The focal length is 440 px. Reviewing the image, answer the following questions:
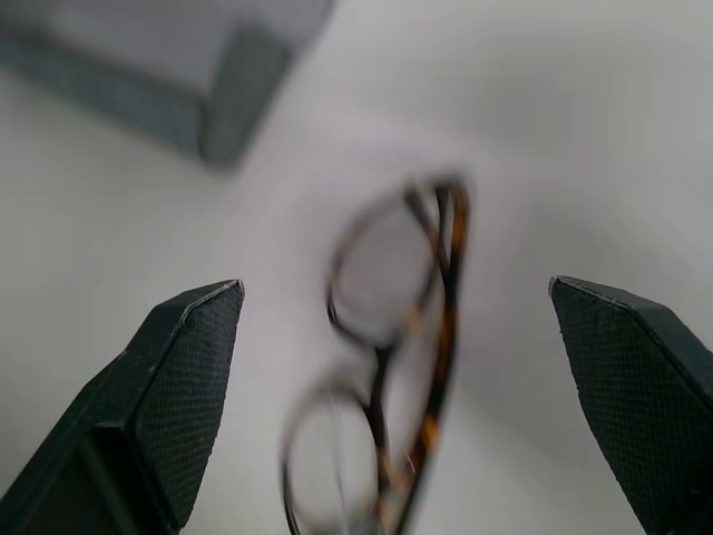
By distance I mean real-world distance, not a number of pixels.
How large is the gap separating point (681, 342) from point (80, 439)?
0.085 metres

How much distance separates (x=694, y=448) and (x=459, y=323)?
0.087m

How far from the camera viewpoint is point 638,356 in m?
0.070

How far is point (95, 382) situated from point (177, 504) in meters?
0.023

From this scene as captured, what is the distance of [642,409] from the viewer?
0.069 metres

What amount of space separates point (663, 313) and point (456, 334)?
77 millimetres

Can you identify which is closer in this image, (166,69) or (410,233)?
(410,233)

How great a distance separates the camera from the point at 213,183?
18.8 centimetres

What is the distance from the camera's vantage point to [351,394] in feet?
0.504

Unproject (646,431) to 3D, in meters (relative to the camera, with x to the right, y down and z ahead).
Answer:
(0.046, 0.025, 0.068)

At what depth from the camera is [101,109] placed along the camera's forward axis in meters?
0.212

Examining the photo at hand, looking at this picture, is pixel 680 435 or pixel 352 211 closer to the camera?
pixel 680 435

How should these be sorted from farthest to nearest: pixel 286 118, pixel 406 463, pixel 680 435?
1. pixel 286 118
2. pixel 406 463
3. pixel 680 435

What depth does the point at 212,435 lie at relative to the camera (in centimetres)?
8.1

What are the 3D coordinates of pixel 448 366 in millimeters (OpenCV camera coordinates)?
(31, 32, 144)

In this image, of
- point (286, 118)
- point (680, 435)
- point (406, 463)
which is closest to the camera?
point (680, 435)

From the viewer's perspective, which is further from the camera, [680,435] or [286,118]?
[286,118]

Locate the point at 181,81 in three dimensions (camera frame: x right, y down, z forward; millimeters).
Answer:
(-80, -87, 203)

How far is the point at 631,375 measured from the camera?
72 mm

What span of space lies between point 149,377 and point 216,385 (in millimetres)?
24

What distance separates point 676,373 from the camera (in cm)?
6.2

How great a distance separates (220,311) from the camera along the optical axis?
3.46 inches

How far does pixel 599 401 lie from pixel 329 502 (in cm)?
10.0
